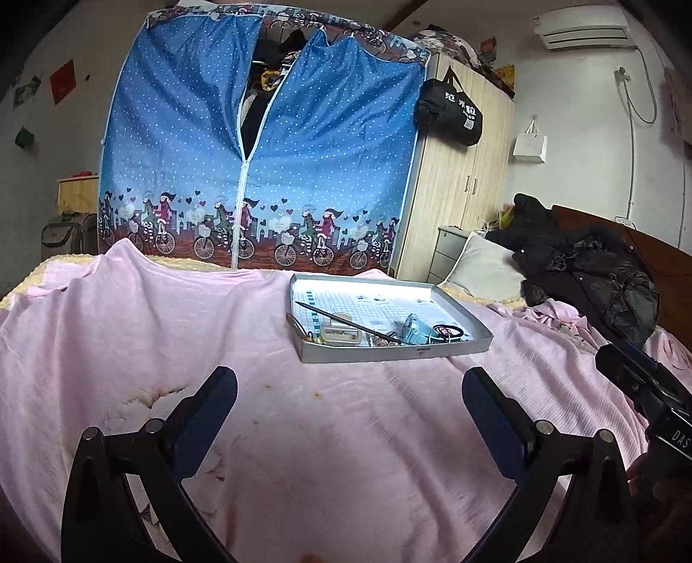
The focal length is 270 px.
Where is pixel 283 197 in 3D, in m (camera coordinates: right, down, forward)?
(-0.266, -0.393, 1.034)

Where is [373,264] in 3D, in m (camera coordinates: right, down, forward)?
(0.129, -0.137, 1.332)

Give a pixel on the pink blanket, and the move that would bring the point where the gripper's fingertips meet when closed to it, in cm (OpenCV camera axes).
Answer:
(130, 329), offset (-29.5, 1.6, 13.8)

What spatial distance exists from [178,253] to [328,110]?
909 mm

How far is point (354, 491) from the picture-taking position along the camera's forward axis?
0.16m

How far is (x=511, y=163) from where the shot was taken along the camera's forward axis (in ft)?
4.52

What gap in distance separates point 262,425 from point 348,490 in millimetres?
94

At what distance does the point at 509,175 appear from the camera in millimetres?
1400

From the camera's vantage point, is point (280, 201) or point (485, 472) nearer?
point (485, 472)

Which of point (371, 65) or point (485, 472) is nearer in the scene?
point (485, 472)

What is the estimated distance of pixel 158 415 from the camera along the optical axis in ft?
0.60

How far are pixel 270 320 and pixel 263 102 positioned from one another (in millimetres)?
1005

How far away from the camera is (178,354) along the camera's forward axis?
10.74 inches

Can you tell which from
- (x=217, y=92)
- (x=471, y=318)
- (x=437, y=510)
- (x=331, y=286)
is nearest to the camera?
(x=437, y=510)

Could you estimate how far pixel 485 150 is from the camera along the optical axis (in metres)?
1.29

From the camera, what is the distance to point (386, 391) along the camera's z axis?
0.32 m

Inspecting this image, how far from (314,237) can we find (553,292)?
38.27 inches

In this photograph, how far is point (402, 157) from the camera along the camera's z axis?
114.4 centimetres
